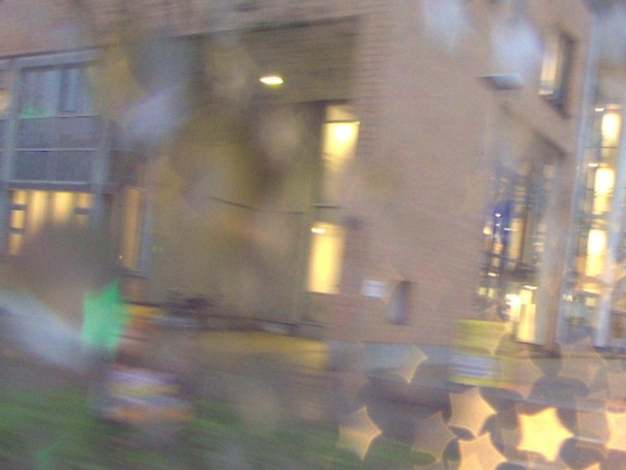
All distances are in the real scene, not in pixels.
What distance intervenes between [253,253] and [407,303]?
23.7 ft

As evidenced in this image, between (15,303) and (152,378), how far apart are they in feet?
52.3

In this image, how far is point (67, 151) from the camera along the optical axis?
1997 cm

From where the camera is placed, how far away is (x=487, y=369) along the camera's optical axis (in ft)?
33.0

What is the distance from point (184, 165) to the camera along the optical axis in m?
20.0

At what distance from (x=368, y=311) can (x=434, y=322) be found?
2777 mm

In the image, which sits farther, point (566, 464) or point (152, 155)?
point (152, 155)

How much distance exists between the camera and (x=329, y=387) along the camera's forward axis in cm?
1171

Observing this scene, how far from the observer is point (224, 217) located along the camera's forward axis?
21.1m

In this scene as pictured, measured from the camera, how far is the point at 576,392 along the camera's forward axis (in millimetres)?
14889

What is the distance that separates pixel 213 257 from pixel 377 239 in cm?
736

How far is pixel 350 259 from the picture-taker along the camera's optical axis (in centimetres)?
1445

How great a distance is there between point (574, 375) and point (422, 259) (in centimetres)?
528

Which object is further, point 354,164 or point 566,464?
point 354,164

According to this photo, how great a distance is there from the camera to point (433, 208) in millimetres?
16472

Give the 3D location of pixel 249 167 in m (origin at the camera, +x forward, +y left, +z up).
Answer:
(21.99, 1.74, 1.78)

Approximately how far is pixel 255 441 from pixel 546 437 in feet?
12.4

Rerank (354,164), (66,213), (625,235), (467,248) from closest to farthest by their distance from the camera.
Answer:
(354,164) → (467,248) → (66,213) → (625,235)

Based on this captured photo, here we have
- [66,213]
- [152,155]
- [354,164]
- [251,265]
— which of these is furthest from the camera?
[251,265]

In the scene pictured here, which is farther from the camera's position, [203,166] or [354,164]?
[203,166]

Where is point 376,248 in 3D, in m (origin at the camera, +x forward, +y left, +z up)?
(14.63, -1.23, -0.25)

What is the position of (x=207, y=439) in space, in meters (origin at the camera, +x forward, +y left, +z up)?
(6.92, 0.96, -1.79)

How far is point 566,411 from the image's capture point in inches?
436
